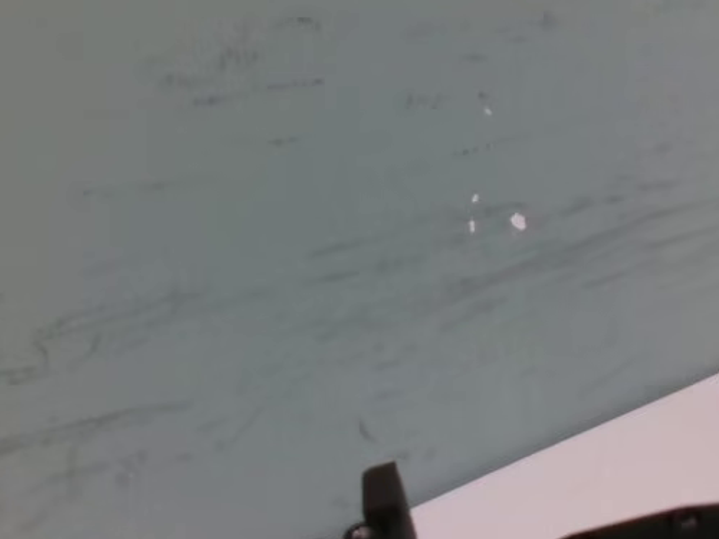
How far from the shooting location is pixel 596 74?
441mm

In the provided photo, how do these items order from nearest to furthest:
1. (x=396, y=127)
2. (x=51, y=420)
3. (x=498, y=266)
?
1. (x=51, y=420)
2. (x=396, y=127)
3. (x=498, y=266)

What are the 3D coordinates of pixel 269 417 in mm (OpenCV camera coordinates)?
(-42, 69, 401)

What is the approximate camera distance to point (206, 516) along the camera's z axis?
15.63 inches

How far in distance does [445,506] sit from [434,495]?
15 mm

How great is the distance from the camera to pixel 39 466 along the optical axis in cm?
36.4

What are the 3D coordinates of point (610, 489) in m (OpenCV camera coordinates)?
(0.120, 0.105, 0.412)

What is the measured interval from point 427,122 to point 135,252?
147 millimetres

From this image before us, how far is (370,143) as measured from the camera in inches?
15.70

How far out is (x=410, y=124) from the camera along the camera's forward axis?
40.5cm

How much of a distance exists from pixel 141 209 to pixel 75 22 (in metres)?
0.08

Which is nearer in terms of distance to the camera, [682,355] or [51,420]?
[51,420]

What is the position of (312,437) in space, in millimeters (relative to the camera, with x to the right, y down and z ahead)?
(-22, 80, 412)

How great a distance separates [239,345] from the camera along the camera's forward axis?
0.39m

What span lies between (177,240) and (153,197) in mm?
21

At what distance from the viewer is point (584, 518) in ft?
1.29

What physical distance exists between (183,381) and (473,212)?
0.16 metres

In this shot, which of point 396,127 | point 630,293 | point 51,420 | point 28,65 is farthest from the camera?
point 630,293

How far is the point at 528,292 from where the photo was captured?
446mm

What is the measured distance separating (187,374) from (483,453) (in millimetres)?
165

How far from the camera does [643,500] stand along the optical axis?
1.300 feet

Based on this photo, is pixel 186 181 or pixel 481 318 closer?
pixel 186 181
